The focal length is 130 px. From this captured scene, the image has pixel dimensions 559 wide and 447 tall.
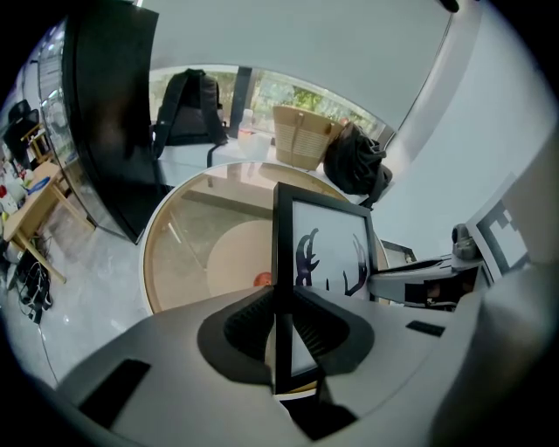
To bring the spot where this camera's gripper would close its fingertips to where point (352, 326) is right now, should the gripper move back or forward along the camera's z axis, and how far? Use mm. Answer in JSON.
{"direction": "back", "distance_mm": 61}

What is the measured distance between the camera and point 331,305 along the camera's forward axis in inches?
2.86

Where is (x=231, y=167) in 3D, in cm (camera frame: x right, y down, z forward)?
(-15.8, -17.5, 38.9)

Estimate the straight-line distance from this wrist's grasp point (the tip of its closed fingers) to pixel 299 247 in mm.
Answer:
33

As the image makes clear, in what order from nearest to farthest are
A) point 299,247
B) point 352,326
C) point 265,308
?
point 352,326
point 265,308
point 299,247

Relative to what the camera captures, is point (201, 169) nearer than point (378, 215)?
Yes

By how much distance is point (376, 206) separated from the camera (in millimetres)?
702

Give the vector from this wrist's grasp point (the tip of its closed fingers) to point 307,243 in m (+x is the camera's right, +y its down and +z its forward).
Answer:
(0.018, -0.032, 0.018)

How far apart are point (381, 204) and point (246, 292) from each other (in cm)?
88.8

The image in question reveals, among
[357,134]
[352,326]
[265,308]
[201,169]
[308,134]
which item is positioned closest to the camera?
[352,326]

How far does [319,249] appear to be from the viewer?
0.131 meters

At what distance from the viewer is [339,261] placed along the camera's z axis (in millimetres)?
137

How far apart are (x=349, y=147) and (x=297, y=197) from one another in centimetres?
48.6

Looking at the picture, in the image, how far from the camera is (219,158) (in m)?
0.549

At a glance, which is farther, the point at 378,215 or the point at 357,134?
the point at 378,215

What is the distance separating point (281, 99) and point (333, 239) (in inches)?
42.48

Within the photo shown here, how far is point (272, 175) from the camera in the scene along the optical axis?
47.2 cm

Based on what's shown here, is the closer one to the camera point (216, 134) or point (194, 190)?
point (194, 190)

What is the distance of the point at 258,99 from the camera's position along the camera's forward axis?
0.735 meters

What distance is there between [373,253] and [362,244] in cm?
2.4

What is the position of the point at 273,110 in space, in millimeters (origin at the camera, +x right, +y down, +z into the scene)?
(-30, -488, 475)

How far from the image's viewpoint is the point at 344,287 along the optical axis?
13.2cm

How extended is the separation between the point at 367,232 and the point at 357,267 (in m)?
0.050

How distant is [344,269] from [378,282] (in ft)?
0.169

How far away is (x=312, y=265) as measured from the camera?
12.4cm

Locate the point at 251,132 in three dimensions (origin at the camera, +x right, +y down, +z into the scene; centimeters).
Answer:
(-13.4, -42.1, 54.2)

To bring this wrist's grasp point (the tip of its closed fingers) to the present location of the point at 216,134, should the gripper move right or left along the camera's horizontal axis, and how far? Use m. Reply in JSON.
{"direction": "left", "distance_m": 0.310}
